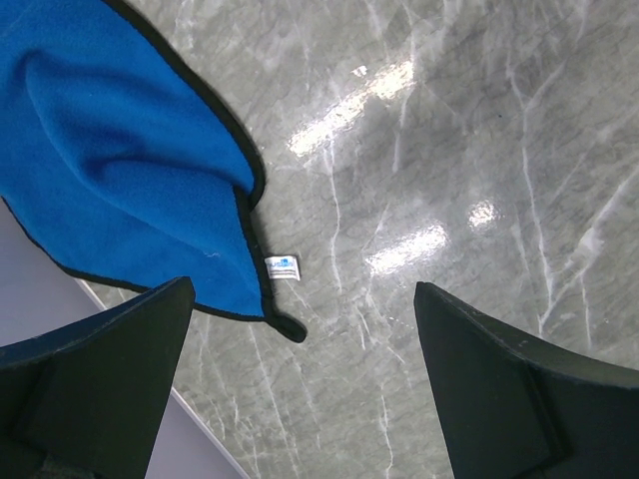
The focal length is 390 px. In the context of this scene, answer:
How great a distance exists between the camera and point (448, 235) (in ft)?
0.876

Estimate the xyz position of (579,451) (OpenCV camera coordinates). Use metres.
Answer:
(0.040, 0.032, 0.059)

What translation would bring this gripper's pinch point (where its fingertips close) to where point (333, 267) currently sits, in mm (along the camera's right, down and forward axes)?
(18, 2, 152)

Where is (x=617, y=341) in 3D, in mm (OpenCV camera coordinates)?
(205, 68, 265)

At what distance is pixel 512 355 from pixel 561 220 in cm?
20.6

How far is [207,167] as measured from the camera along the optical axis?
285mm

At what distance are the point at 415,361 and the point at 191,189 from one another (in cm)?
21.9

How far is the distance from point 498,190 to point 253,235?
0.171m

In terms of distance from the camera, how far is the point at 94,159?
273 millimetres

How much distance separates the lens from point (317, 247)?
0.298 m

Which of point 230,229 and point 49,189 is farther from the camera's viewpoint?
point 49,189

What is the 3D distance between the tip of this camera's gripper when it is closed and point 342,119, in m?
0.147

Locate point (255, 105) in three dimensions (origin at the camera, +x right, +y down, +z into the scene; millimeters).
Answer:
(-43, -94, 268)

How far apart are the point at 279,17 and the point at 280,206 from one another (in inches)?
4.89

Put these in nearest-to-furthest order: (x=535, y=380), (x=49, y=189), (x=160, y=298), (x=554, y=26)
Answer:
(x=535, y=380), (x=160, y=298), (x=554, y=26), (x=49, y=189)

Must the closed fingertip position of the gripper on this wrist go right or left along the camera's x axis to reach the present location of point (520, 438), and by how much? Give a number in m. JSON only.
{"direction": "right", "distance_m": 0.043}

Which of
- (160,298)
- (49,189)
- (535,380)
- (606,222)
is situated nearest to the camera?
(535,380)

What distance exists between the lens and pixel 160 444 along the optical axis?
416mm

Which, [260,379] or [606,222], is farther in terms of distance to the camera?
[260,379]

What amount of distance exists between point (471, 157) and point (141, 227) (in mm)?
262

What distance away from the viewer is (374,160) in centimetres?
26.1

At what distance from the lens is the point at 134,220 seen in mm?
326

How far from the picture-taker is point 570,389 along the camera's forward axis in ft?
0.188

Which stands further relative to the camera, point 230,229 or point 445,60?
point 230,229

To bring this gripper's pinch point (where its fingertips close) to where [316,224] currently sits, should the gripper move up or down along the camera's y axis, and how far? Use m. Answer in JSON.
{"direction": "up", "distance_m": 0.031}

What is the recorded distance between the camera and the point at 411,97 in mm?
240

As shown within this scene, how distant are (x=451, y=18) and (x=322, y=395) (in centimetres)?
30.8
